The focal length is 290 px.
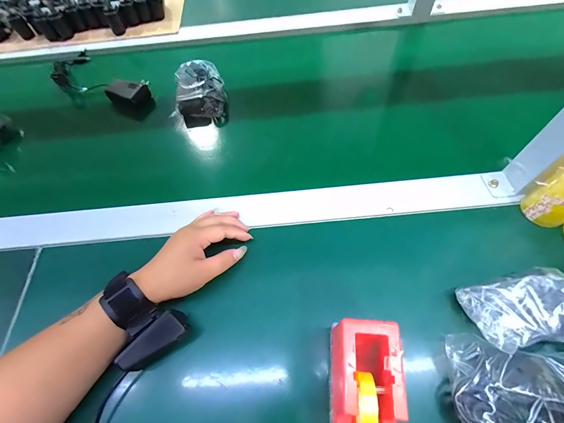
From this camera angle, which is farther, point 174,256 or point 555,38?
point 555,38

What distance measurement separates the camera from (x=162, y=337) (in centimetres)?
27.9

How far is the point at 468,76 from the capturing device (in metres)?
0.64

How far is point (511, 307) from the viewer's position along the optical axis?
28.3 centimetres

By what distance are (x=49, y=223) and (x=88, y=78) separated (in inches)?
13.39

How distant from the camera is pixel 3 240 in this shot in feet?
1.37

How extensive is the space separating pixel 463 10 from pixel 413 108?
0.668 ft

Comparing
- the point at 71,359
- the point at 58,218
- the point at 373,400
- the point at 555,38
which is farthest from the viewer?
the point at 555,38

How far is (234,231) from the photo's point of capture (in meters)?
0.34

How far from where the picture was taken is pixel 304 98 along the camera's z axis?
557 millimetres

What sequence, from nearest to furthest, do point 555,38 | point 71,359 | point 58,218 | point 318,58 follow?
point 71,359
point 58,218
point 555,38
point 318,58

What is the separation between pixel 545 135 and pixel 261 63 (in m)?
0.58

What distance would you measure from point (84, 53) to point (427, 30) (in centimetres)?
72.1

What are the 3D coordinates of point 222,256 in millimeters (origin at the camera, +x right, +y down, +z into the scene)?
(-67, 51, 322)

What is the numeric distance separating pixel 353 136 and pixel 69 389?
2.217 feet

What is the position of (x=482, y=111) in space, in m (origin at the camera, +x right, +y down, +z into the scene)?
(0.463, -0.232, 0.661)

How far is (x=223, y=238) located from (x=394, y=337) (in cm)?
20.0

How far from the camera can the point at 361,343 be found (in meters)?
0.26

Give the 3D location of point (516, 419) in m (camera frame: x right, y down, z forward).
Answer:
(0.195, 0.173, 0.238)

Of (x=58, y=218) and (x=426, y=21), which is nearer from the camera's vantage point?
(x=58, y=218)

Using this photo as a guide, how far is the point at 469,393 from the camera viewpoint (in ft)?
0.83

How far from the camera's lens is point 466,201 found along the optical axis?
1.254 feet

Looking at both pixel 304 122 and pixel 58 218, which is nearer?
pixel 58 218
